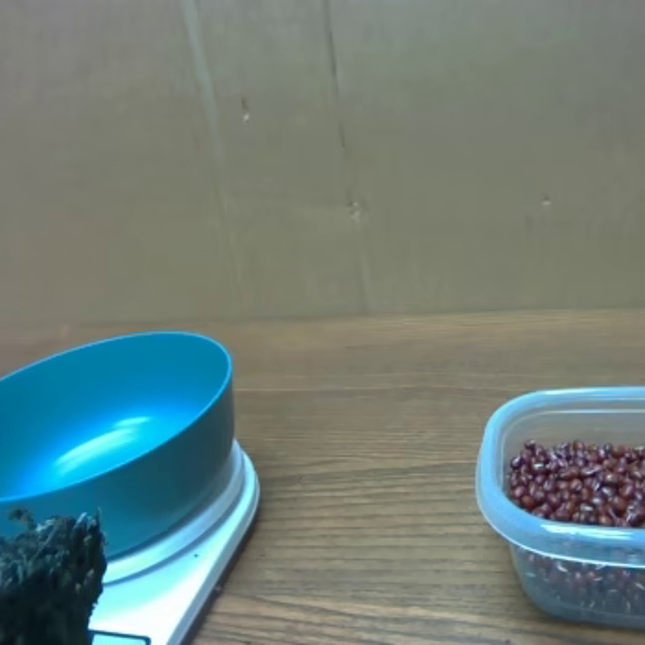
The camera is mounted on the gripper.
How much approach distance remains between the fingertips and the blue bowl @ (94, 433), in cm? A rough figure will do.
Still 26 cm.
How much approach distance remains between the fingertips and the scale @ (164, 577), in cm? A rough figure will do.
Still 16 cm.
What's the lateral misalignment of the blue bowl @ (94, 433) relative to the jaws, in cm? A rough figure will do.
Should be 21 cm to the left.
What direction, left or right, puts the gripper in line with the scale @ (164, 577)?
For the scale @ (164, 577), it's left.
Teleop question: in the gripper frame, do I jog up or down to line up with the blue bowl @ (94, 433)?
It's down in the gripper's frame.
